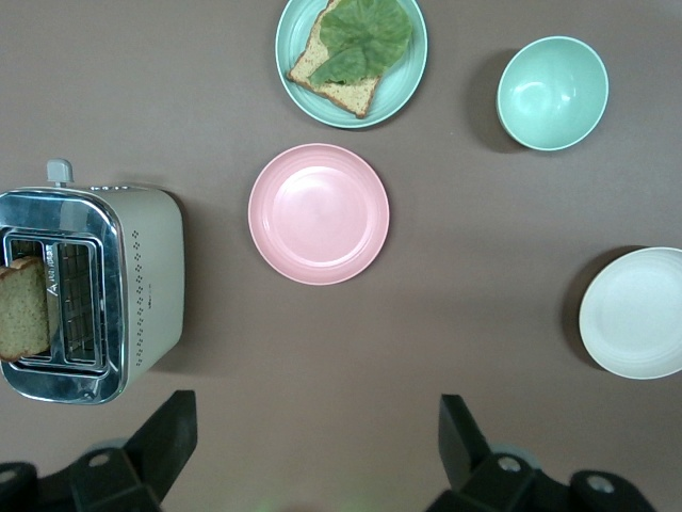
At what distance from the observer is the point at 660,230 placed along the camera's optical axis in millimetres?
582

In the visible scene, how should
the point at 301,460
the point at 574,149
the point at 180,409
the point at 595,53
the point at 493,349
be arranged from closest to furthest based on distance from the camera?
1. the point at 180,409
2. the point at 595,53
3. the point at 574,149
4. the point at 493,349
5. the point at 301,460

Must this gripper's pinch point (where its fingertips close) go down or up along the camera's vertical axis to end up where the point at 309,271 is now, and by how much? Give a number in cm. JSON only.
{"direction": "up", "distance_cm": 4.6}

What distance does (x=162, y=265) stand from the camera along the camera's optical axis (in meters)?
0.534

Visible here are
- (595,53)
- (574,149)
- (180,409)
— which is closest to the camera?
(180,409)

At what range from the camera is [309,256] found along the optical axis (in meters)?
0.610

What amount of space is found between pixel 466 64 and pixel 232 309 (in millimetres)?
483

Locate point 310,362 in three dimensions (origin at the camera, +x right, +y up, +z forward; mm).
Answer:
(-52, -158, 642)

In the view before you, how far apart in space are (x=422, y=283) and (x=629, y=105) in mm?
369

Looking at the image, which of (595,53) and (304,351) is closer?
(595,53)

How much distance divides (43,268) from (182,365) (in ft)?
0.865

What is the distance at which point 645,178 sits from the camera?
571mm

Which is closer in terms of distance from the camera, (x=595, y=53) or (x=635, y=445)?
(x=595, y=53)

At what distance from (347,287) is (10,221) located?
412 millimetres

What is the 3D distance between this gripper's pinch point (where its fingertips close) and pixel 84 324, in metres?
0.427

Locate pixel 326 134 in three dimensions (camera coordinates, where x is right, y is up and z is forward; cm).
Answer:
(-2.5, 17.6, 57.9)

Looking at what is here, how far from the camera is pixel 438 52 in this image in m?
0.552

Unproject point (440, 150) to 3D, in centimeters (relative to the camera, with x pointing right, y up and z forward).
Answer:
(13.4, 15.3, 57.6)

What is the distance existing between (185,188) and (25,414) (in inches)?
18.57

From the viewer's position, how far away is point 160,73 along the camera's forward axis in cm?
57.0

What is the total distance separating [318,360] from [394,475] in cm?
23.4

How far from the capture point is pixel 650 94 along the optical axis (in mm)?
551

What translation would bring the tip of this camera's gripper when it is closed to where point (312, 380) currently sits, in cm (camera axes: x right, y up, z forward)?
(-3.9, -12.5, 48.3)

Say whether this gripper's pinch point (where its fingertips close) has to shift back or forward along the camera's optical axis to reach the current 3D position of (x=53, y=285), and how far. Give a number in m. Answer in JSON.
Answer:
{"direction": "forward", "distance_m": 0.290}

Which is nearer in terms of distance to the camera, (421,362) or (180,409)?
(180,409)

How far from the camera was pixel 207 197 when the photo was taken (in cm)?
60.1

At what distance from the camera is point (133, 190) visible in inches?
20.73
